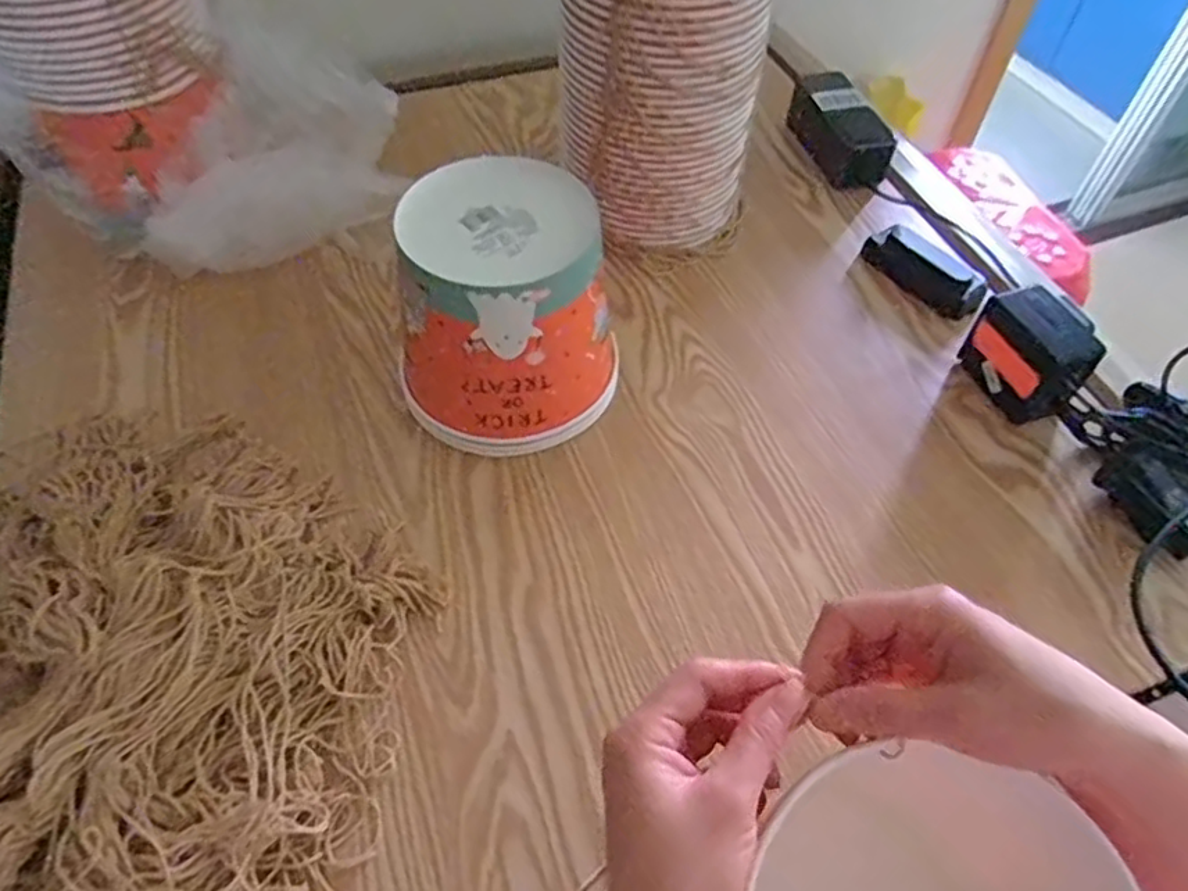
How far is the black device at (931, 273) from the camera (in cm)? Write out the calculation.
Edges: (869, 236), (978, 309)
Real size: about 11.7 cm
Apparent size = sqrt((978 - 869)^2 + (309 - 236)^2) = 131 px
Focal length: about 780 px
Depth = focal length * real size / apparent size = 780 * 11.7 / 131 = 69.7 cm
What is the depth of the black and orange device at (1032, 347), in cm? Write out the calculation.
Edges: (984, 304), (1072, 394)
Real size: about 9.5 cm
Apparent size = sqrt((1072 - 984)^2 + (394 - 304)^2) = 126 px
Depth = focal length * real size / apparent size = 780 * 9.5 / 126 = 58.8 cm
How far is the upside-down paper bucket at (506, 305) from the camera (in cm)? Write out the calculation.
Edges: (504, 156), (504, 457)
Real size: about 21.1 cm
Apparent size = 457 - 156 = 301 px
Depth = focal length * real size / apparent size = 780 * 21.1 / 301 = 54.7 cm
